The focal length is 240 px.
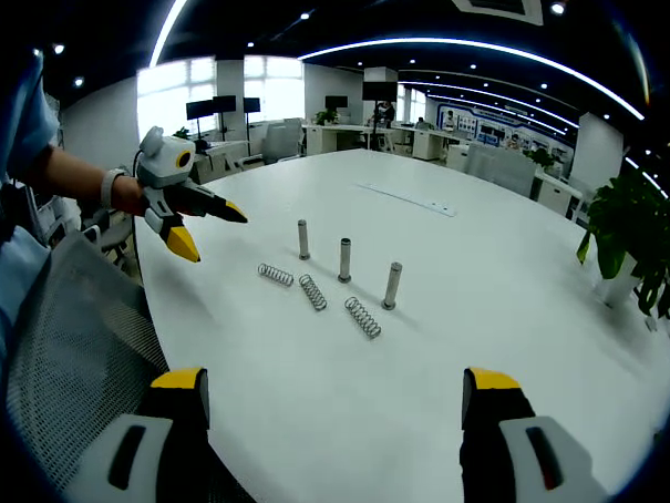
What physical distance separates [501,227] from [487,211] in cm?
10.3

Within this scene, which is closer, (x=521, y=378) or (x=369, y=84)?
(x=521, y=378)

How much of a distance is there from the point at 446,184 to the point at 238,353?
796 mm

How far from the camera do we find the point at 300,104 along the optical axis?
4.65 metres

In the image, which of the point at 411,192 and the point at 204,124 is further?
the point at 204,124

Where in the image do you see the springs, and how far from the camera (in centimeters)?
[362,317], 24.2 centimeters

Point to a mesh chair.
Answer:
(72, 356)

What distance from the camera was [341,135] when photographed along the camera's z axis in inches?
151.20

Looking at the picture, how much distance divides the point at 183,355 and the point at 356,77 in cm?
716.7

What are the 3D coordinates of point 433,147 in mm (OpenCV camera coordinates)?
(2295, -2456, 4751)

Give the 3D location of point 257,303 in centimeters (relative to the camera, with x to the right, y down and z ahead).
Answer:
(-9.4, 6.2, 26.8)

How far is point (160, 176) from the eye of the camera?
0.747 feet

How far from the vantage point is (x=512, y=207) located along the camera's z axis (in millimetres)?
604

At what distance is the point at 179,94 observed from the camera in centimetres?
284.4

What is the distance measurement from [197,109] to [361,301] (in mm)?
4523

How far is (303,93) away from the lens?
454.9 centimetres

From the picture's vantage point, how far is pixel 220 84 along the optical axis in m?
3.27

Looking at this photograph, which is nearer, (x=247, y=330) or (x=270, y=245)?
(x=247, y=330)

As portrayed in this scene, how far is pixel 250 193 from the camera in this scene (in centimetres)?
60.5
